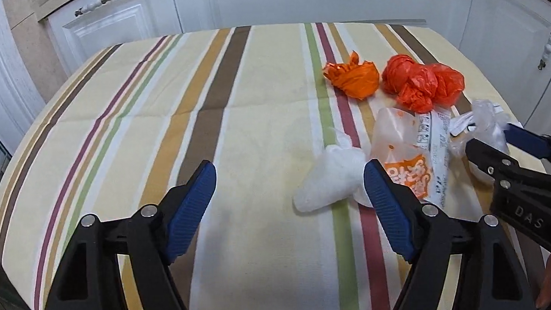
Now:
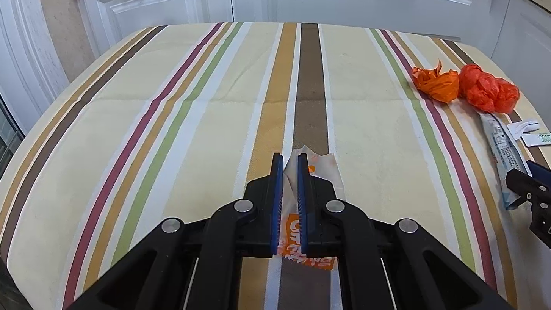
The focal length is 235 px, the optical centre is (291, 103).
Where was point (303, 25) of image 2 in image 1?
[236, 30]
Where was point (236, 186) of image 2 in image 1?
[138, 192]
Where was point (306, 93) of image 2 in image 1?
[211, 101]
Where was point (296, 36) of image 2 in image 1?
[225, 43]
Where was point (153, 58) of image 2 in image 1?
[104, 79]
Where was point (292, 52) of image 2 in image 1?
[214, 60]
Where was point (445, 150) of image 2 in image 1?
hidden
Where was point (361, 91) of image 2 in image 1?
[265, 94]
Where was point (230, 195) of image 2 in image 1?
[133, 200]
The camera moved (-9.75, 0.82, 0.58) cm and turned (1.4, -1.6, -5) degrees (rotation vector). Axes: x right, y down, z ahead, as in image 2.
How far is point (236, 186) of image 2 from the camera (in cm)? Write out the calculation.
Same point in image 1: (138, 192)
Lens distortion: too large to triangulate
Depth ≈ 16.2 cm
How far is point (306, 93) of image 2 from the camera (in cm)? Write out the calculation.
Same point in image 1: (211, 101)
Lens distortion: small
With the camera's turn undone = (211, 101) rotated by (-1.4, 1.6, 5) degrees = (218, 100)
Parallax in x = 218 - 306 = -88 px
Pixels from centre = 218 - 291 = -73 px
Depth = (focal length · move right - pixels from centre · move ahead) / parallax = (235 · (-9.75) - (-73) · 0.58) / (-88) = (-2291.25 - (-42.34)) / (-88) = -2248.91 / (-88) = 25.6 cm
